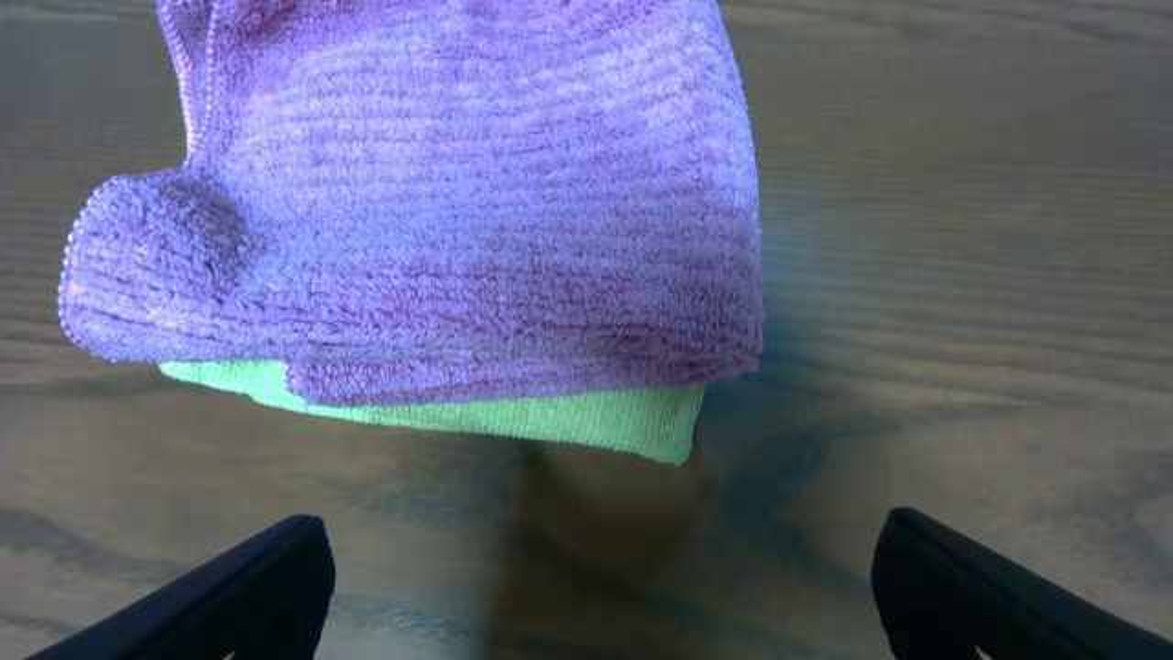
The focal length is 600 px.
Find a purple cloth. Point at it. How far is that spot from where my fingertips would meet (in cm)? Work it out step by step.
Where the fingertips would meet: at (584, 542), depth ≈ 9.5 cm
Purple cloth: at (449, 220), depth ≈ 15.1 cm
Forward = object depth - fingertip depth = 15.1 - 9.5 = 5.6 cm
Right of the fingertips ≈ -3.4 cm
Down from the fingertips ≈ -6.2 cm
Distance = √(forward² + right² + down²) = √(5.6² + (-3.4)² + (-6.2)²) = 9.0 cm
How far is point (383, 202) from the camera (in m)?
0.158
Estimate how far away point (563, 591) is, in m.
0.177
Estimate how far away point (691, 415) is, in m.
0.179
